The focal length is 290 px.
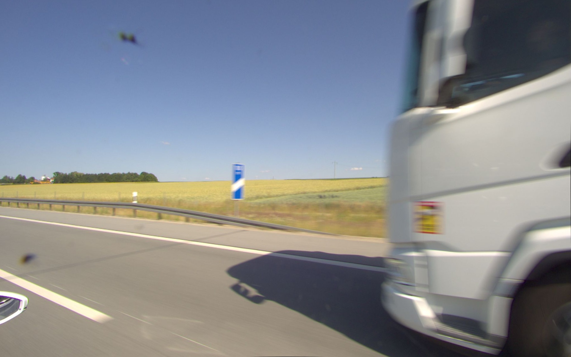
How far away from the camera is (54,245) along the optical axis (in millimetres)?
7594

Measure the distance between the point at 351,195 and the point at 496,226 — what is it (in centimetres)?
3510

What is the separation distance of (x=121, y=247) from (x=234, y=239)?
2883 millimetres

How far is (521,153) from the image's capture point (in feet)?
6.72

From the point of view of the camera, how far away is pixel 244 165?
12.8 meters

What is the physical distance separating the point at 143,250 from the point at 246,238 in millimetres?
2731

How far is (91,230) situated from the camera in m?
10.2

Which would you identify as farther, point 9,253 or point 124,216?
point 124,216

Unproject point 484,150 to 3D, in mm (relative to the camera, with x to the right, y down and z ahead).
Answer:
(1536, -249, 2264)

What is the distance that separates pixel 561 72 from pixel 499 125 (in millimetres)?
434

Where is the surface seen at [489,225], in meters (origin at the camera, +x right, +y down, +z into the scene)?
(1.55, 0.31, 2.22)

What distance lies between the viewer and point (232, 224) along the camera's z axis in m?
11.4

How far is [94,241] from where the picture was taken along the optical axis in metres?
8.20

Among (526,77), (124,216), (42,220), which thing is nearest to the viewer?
(526,77)

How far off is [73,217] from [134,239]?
9.18 metres

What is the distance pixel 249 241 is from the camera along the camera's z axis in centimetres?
812

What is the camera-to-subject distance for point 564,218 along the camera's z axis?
192 cm

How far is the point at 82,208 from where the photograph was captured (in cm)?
2088

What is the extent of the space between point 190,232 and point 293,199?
22.2 m

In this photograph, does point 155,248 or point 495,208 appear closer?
point 495,208

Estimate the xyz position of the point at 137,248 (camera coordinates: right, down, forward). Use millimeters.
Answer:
(-3673, 1536, 7225)

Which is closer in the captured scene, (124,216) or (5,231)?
(5,231)

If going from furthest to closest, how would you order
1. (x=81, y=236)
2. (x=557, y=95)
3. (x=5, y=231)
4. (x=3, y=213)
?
(x=3, y=213)
(x=5, y=231)
(x=81, y=236)
(x=557, y=95)
